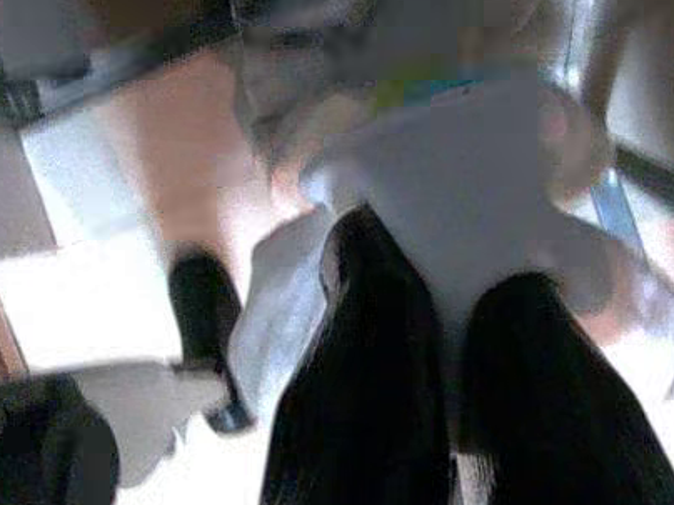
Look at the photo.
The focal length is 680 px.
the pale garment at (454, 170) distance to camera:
0.099 meters
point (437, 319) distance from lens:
0.077 meters
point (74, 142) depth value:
0.713 meters
